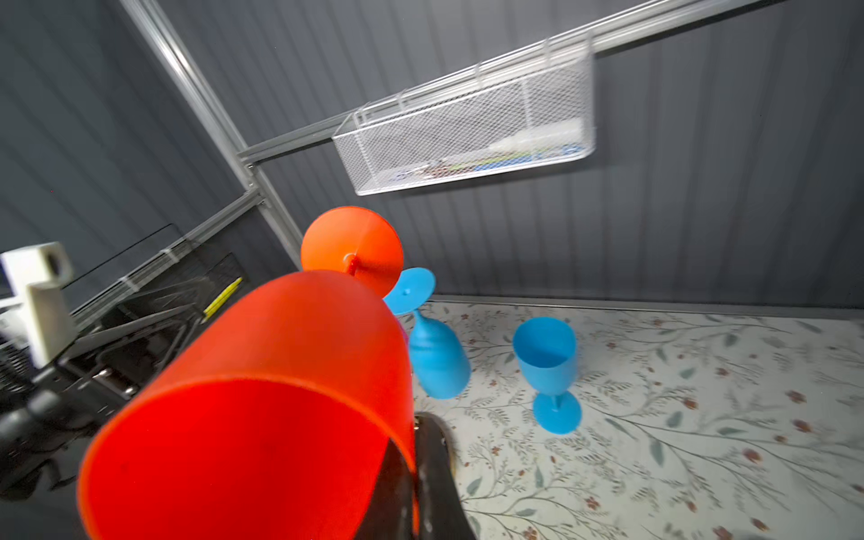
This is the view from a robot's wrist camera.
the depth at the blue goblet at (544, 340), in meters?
0.459

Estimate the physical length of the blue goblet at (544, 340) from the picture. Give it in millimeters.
184

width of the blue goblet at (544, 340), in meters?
0.064

